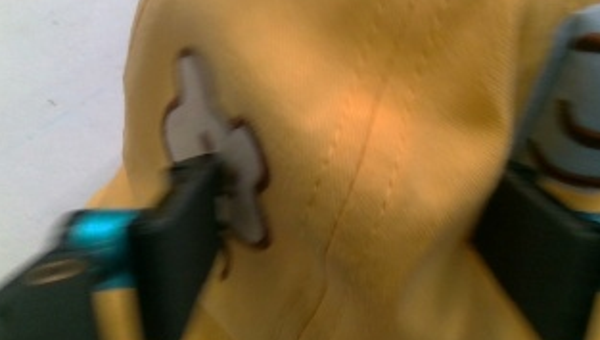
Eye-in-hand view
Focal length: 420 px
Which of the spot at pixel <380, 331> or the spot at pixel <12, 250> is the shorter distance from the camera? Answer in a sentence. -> It looks like the spot at pixel <380, 331> is nearer.
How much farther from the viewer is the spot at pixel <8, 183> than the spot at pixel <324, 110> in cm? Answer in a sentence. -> My estimate is 10.9 centimeters.
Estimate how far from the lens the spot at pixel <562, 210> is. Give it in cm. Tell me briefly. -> Depth: 6.9 centimeters.
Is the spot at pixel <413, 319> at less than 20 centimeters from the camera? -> Yes
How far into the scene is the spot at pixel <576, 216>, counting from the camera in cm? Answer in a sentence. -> It's about 6.7 centimeters away.
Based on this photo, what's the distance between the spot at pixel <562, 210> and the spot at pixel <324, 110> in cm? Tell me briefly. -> approx 4.4 centimeters
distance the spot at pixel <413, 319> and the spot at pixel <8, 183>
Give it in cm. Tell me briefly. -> Somewhere around 18.1 centimeters.
